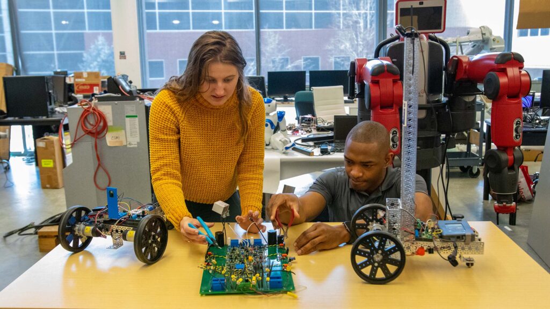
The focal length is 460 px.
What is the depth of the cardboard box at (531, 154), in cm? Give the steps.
Edge pixels: (522, 151), (543, 151)
Actual span ≈ 22.8 cm
Span in the image = 543 − 522 = 21 px
Distance from the camera = focal length × actual span / span in the image = 460 × 22.8 / 21 = 499.4 cm
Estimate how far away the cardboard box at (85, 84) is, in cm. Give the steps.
Edge pixels: (73, 82), (101, 82)
Actual span ≈ 34.3 cm
Span in the image = 101 − 73 = 28 px
Distance from the camera = focal length × actual span / span in the image = 460 × 34.3 / 28 = 563.5 cm
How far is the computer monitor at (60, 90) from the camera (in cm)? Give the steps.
Edge pixels: (58, 75), (62, 105)
Actual span ≈ 35.0 cm
Span in the image = √((62 − 58)² + (105 − 75)²) = 30 px
Distance from the camera = focal length × actual span / span in the image = 460 × 35.0 / 30 = 536.7 cm
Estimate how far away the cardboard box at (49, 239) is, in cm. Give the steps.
Edge pixels: (47, 226), (47, 252)
Actual span ≈ 17.8 cm
Span in the image = 252 − 226 = 26 px
Distance from the camera = focal length × actual span / span in the image = 460 × 17.8 / 26 = 314.9 cm
